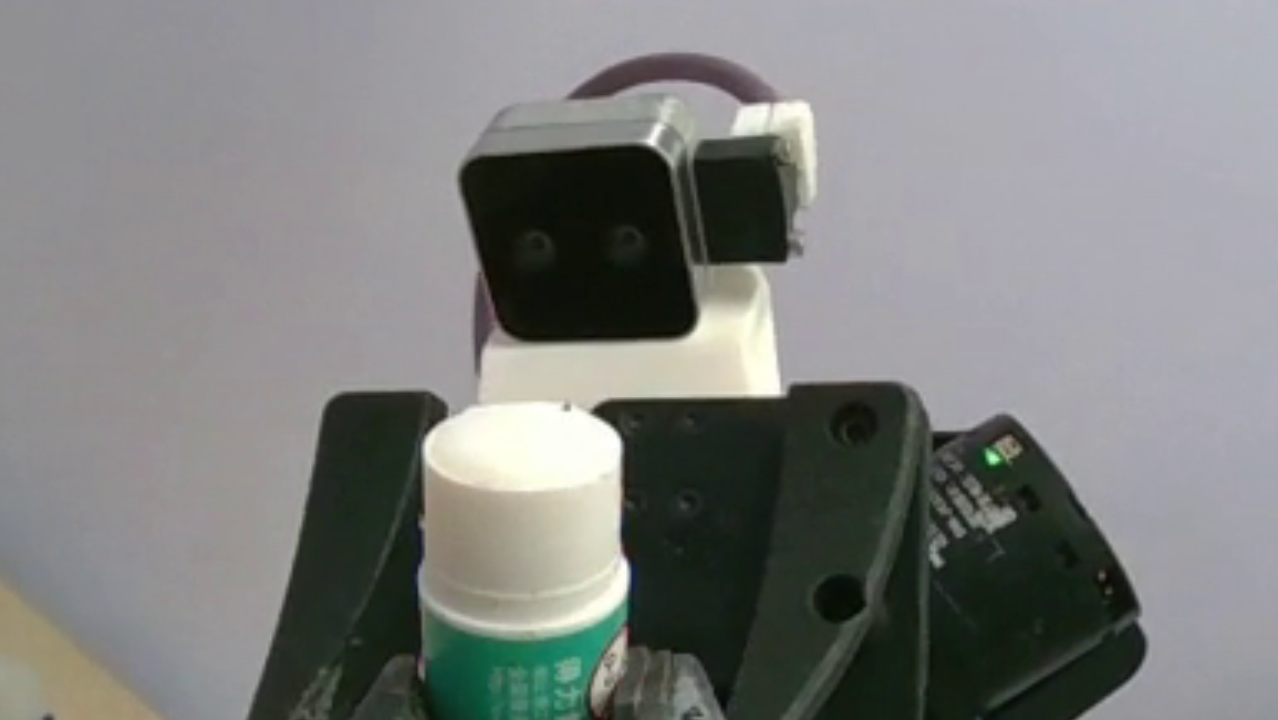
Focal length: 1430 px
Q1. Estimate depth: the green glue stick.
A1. about 12.1 centimeters

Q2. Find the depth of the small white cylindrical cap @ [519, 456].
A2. about 12.2 centimeters

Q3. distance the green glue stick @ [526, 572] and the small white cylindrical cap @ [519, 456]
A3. about 1.0 centimeters

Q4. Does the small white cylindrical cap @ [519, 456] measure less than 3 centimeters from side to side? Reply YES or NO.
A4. YES

